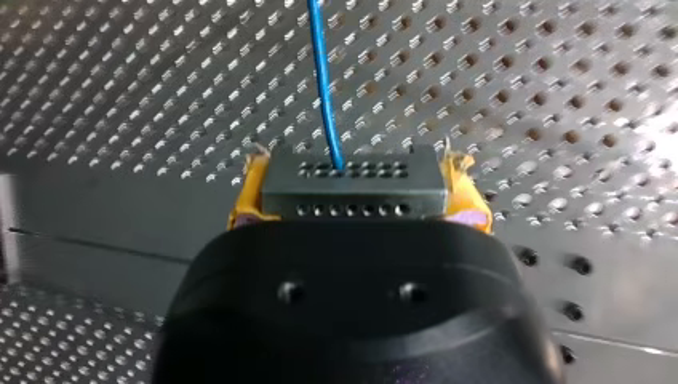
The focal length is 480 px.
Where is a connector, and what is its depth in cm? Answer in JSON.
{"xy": [352, 199], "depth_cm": 11.2}
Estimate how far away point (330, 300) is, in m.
0.072
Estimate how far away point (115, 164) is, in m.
0.368
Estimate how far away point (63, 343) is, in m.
0.425
